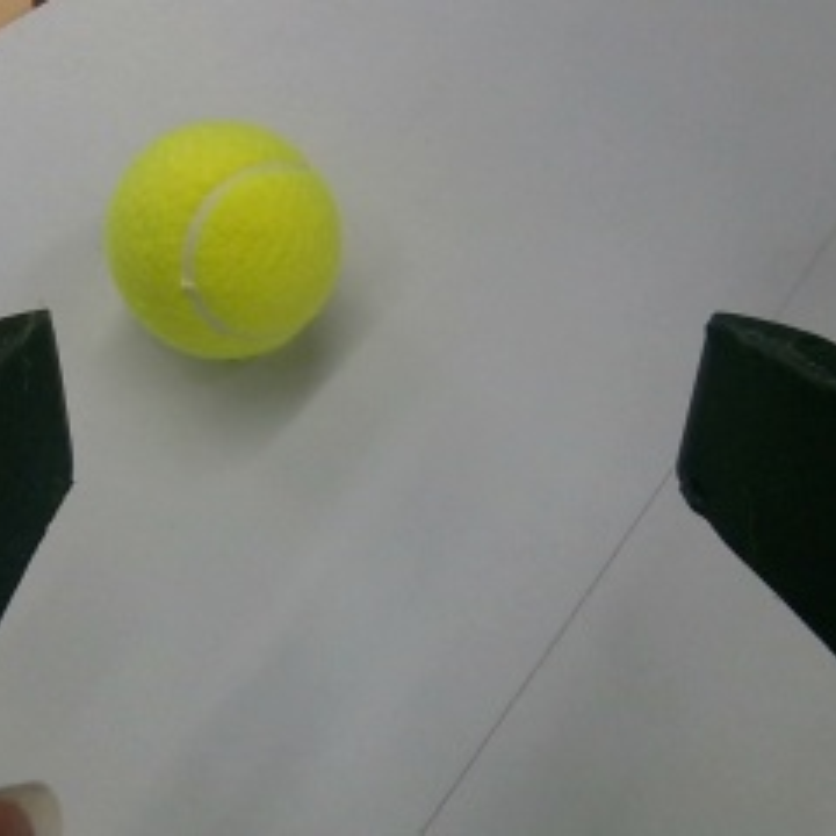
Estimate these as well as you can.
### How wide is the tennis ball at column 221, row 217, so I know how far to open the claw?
2.4 inches

